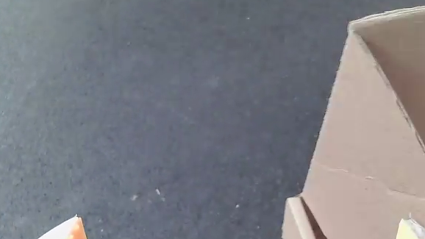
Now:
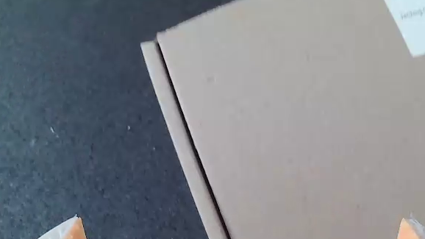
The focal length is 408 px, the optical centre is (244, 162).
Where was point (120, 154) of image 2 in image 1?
[226, 226]
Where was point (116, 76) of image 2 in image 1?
[227, 156]
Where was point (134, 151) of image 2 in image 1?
[240, 226]
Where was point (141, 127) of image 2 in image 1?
[248, 207]
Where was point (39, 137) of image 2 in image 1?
[141, 194]
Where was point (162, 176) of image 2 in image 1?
out of view
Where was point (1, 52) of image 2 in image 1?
[98, 98]
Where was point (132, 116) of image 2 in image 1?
[240, 196]
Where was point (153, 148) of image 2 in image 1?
[257, 227]
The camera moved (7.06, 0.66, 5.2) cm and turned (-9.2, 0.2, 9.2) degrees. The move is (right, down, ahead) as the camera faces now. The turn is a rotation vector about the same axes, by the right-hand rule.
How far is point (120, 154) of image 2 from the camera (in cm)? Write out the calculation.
Same point in image 1: (226, 226)
Lens distortion: too large to triangulate
Depth ≈ 25.6 cm
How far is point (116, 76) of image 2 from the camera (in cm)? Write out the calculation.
Same point in image 1: (227, 156)
Lens distortion: too large to triangulate
Depth ≈ 26.7 cm
